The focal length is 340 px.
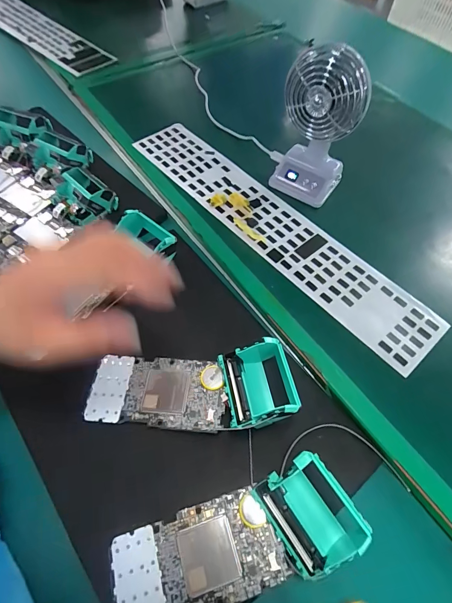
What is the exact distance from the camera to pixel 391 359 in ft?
1.131

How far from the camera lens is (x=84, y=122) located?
24.04 inches

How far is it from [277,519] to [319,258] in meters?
0.275

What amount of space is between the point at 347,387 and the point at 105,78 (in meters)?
0.631

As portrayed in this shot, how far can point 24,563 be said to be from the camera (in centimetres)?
26.3

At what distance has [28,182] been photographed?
460mm

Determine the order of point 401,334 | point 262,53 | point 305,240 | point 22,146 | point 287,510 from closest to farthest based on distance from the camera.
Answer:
point 287,510, point 401,334, point 305,240, point 22,146, point 262,53

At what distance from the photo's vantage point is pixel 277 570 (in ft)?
0.822

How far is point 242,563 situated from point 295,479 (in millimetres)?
72

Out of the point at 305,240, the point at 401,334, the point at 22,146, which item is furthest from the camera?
the point at 22,146

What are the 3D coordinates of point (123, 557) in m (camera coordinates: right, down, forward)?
(-0.079, 0.198, 0.261)

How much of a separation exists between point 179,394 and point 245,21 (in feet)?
2.989

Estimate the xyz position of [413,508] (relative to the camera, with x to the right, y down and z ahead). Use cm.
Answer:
(16.2, 17.9, 29.1)

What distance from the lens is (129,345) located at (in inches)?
8.99

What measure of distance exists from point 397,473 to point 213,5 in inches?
35.13

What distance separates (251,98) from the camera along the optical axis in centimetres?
92.3

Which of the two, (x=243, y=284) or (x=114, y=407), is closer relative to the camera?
(x=114, y=407)

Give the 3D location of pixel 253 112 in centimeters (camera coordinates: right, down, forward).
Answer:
(7.9, -55.2, 98.3)

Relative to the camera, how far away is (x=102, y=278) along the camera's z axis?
228 mm

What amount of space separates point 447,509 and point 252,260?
0.993ft

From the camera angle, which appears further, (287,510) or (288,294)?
(288,294)

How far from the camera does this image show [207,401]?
315 millimetres

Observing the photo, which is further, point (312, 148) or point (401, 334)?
point (312, 148)
